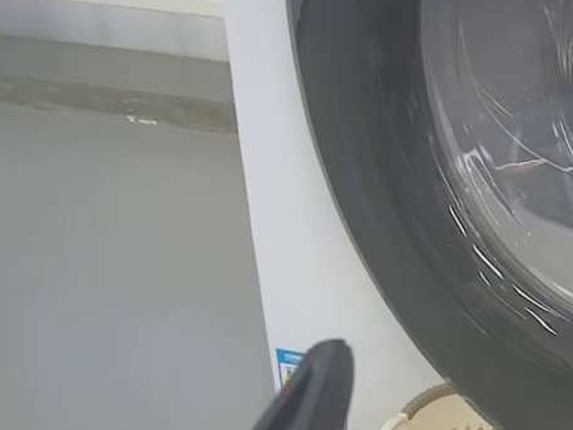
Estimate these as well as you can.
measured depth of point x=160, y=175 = 1.13 m
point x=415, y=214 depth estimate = 0.41 m
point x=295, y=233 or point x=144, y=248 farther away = point x=144, y=248
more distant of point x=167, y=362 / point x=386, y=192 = point x=167, y=362
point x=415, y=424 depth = 0.51 m
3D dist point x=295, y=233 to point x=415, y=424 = 0.19 m
